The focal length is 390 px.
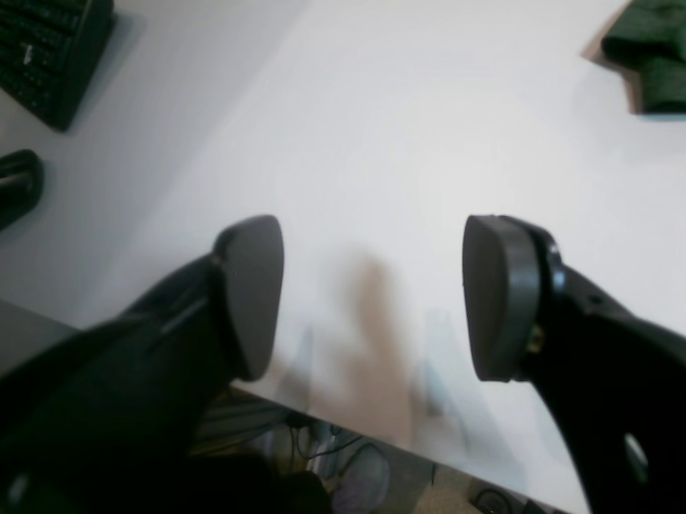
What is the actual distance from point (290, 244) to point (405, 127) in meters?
0.091

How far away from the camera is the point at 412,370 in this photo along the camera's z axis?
17.7 cm

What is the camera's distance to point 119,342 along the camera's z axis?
6.5 centimetres

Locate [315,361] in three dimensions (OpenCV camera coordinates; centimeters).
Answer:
(-1.4, 5.4, 20.3)

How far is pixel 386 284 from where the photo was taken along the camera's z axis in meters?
0.193

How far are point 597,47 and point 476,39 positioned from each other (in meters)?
0.059

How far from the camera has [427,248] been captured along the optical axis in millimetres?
186

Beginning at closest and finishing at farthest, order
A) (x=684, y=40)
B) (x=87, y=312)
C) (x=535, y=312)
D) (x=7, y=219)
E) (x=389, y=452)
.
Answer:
1. (x=535, y=312)
2. (x=684, y=40)
3. (x=87, y=312)
4. (x=7, y=219)
5. (x=389, y=452)

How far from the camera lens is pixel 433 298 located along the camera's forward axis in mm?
179

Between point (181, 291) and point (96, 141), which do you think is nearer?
point (181, 291)

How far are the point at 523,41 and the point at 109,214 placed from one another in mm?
316

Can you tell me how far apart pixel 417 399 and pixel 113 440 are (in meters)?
0.135

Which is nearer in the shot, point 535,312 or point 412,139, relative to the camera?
point 535,312

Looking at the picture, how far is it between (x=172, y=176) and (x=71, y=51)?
18.2cm

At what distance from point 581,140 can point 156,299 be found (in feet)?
0.571

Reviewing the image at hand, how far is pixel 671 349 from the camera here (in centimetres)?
5.3

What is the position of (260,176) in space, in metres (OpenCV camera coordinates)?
(-0.052, -0.051, 0.253)

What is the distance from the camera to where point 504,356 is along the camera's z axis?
81mm

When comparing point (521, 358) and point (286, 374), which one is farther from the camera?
point (286, 374)

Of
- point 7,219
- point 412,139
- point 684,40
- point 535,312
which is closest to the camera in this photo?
point 535,312

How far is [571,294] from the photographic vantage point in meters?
0.073

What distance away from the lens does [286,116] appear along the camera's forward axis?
0.253 metres

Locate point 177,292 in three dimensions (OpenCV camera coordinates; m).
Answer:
(-0.032, 0.007, 0.080)
